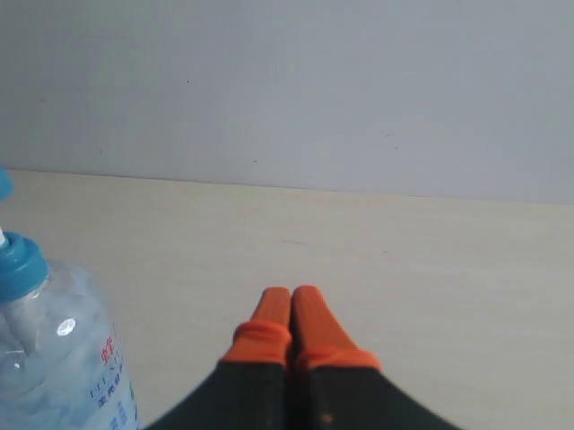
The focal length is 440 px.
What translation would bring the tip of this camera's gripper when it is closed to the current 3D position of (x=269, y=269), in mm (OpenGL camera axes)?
(-21, -54, -424)

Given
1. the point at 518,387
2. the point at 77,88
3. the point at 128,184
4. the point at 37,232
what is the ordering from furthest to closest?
the point at 128,184 → the point at 77,88 → the point at 37,232 → the point at 518,387

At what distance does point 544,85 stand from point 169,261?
527 mm

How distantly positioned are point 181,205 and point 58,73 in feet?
0.848

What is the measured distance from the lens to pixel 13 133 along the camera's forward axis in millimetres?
713

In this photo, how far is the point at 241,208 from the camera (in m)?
0.657

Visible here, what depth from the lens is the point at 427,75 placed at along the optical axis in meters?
0.581

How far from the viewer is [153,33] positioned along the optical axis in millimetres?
594

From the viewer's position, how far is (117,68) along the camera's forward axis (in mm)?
629

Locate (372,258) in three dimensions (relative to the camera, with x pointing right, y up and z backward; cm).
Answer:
(11.1, -7.7, -56.3)

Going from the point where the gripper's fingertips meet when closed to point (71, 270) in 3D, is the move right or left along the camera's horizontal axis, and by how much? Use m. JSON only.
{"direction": "left", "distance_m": 0.128}

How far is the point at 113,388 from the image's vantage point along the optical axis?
0.277 meters

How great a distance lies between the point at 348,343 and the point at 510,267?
54.0 centimetres

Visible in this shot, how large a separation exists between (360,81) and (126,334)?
42.0 centimetres

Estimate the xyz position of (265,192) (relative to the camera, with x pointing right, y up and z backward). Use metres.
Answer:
(-0.031, 0.009, -0.696)

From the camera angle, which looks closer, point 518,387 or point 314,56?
point 518,387

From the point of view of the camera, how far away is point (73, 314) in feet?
0.784

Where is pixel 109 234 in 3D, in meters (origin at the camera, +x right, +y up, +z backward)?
(-0.238, -0.049, -0.603)

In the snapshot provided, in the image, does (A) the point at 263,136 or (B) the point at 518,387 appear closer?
(B) the point at 518,387

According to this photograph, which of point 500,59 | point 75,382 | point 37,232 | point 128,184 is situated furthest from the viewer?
point 128,184

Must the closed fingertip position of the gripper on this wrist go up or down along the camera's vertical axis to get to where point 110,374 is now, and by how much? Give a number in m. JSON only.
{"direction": "down", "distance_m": 0.073}

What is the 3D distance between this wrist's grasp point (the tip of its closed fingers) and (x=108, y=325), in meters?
0.184

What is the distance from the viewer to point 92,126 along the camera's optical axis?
2.259 ft

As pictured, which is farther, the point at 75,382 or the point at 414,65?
the point at 414,65

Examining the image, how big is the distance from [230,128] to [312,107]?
0.128 m

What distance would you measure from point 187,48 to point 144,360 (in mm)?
397

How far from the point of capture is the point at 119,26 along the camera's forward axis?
594 mm
